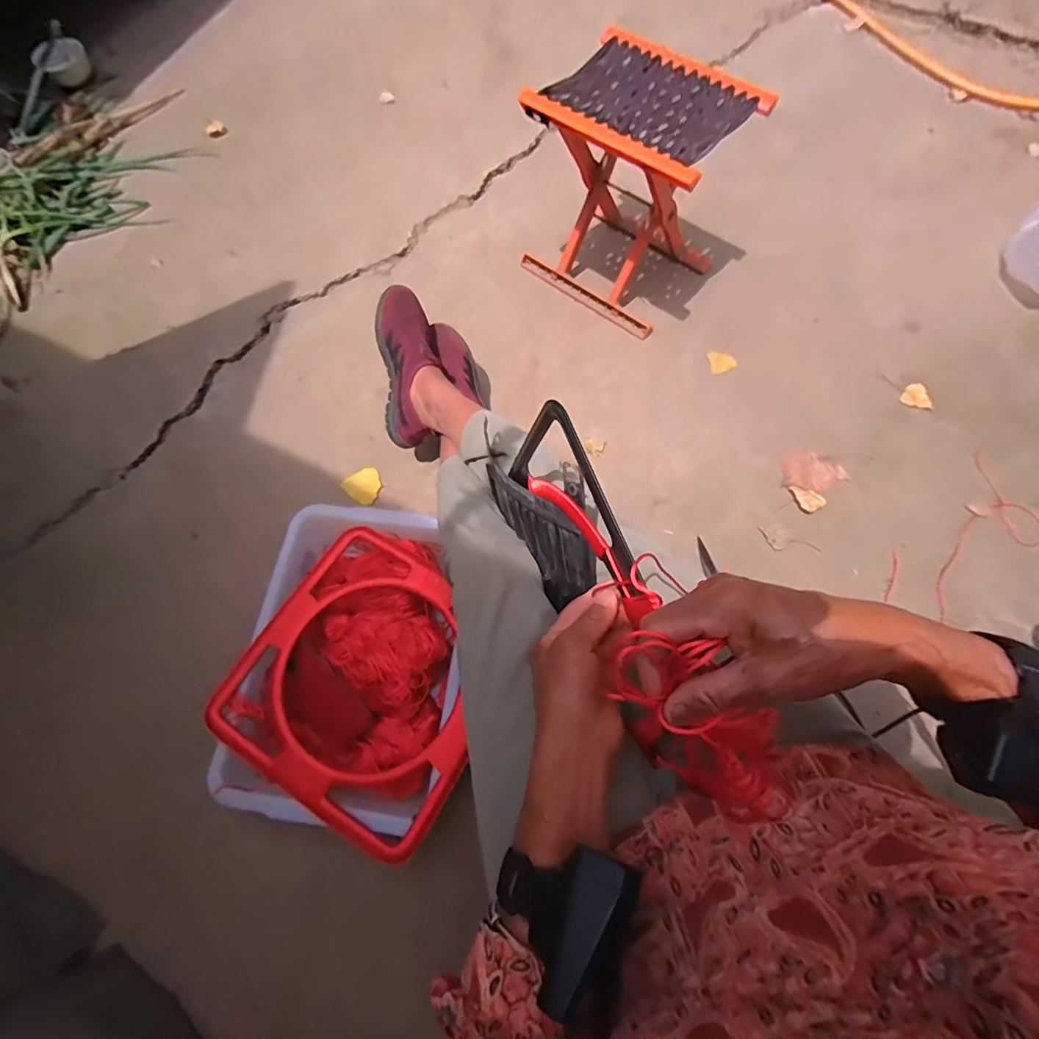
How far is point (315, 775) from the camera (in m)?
0.651
